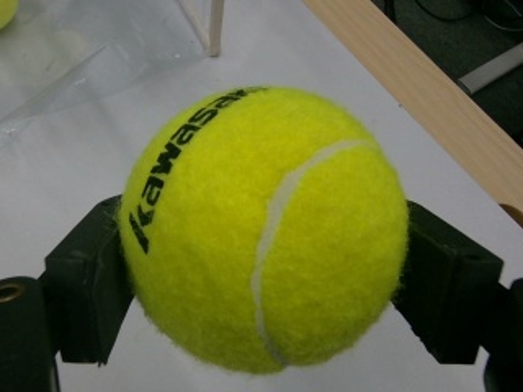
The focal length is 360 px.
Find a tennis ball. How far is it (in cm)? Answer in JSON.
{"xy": [262, 214], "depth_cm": 6.1}
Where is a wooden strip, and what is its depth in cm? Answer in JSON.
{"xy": [512, 178], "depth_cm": 33.9}
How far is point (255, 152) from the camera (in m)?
0.07
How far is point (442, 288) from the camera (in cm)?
7.3
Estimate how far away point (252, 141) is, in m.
0.07
